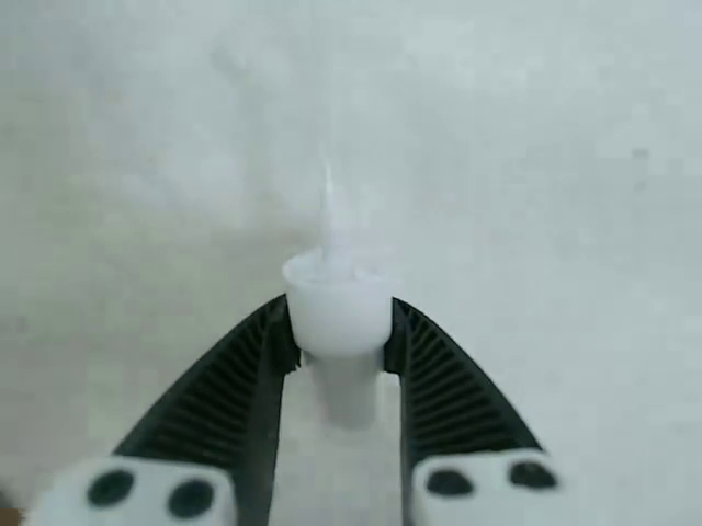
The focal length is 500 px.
[request] Is the point at [625, 361] less than 30 centimetres from the camera? Return a boolean.
[reply] True
[request] how far between the point at [193, 480] and the point at [625, 361]
Roughly is fine. Write numbers in words.
[reply] Fifteen centimetres
[request] Which one is closer up, the point at [445, 252] or the point at [193, 480]?
[reply] The point at [193, 480]
[request] For this image, determine the depth of the point at [174, 158]. Roughly is fine. Write numbers in words.
[reply] Fifteen centimetres
